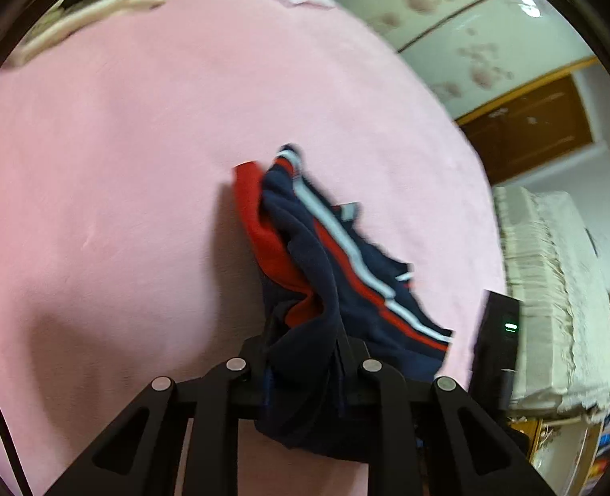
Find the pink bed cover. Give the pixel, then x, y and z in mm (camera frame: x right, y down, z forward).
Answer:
[120, 185], at (-106, -38, 111)

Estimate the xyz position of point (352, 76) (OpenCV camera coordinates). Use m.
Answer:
(0.082, -0.298, 0.351)

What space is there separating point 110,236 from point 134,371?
0.072 metres

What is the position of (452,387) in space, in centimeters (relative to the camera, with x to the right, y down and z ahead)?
(4.9, 4.5, 6.1)

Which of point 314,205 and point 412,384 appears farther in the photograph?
point 314,205

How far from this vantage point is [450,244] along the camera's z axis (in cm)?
35.0

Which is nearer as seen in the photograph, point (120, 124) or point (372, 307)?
point (120, 124)

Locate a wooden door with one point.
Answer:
[533, 133]

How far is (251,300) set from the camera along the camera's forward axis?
145 millimetres

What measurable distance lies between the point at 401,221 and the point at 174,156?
23.6cm

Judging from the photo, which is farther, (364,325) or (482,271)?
(482,271)

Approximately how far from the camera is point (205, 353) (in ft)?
0.387

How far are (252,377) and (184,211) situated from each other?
0.336 ft

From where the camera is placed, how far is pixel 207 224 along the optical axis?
140 mm

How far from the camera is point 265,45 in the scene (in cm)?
23.9

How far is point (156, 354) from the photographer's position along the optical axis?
102 millimetres

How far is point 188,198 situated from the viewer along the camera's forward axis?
5.35 inches

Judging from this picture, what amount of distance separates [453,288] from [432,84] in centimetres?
190.6

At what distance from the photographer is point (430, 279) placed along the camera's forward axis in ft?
0.902
